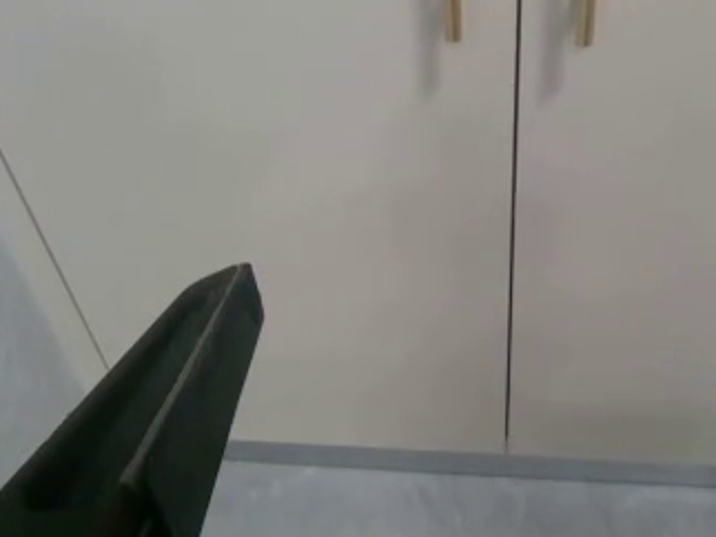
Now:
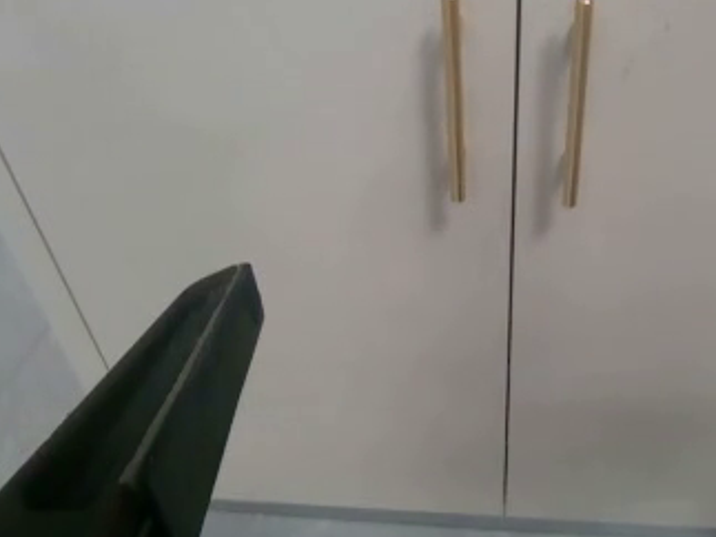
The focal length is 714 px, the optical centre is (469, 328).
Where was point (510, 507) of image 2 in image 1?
[513, 443]
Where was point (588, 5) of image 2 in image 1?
out of view
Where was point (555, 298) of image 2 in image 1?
[565, 179]
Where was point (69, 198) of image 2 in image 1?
[12, 59]
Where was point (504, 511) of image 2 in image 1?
[506, 448]
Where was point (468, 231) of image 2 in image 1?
[466, 93]
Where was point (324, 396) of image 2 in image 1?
[306, 307]
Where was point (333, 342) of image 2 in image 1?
[315, 240]
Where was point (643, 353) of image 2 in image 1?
[665, 249]
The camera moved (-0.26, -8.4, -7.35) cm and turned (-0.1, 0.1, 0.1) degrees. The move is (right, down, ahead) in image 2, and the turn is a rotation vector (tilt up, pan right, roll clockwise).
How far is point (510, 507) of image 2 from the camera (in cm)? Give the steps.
Same point in image 1: (513, 443)
Lens distortion: small
Corrected for the turn = (513, 443) rotated by (0.1, -0.1, -0.1) degrees = (512, 442)
Parallax in y = 442 − 507 = -65 px
Pixels from centre = 442 − 328 = 114 px
Depth = (focal length × move down − pixels from centre × move ahead) ÷ parallax = (714 × (-8.4) − 114 × (-7.35)) ÷ (-65) = (-5997.6 − (-837.9)) ÷ (-65) = -5159.7 ÷ (-65) = 79.4 cm
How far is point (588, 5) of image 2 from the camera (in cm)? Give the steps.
Same point in image 1: out of view, so can't triangulate
Depth ≈ 40.1 cm
